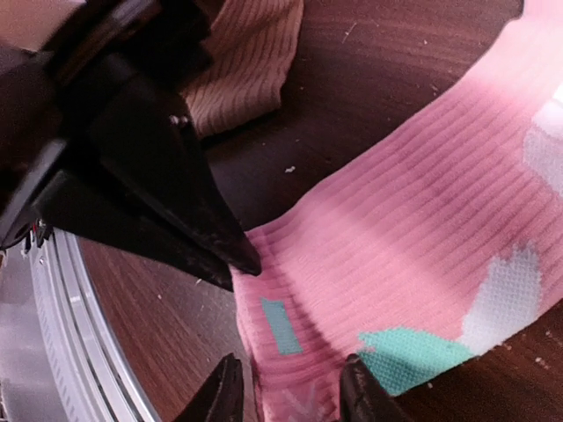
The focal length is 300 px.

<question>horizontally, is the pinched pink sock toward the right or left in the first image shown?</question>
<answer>Right.</answer>
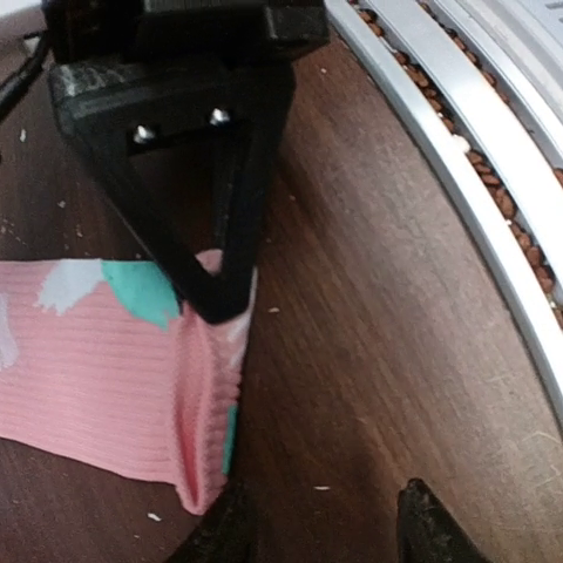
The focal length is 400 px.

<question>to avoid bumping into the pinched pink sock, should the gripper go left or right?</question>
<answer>Right.</answer>
